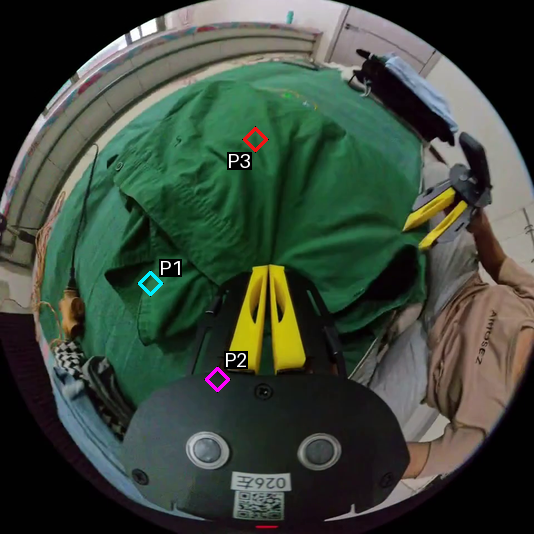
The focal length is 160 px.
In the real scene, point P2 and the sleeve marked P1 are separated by 16.2 cm, point to point.
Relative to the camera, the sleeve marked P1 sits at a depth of 15.3 cm.
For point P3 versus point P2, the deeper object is point P3.
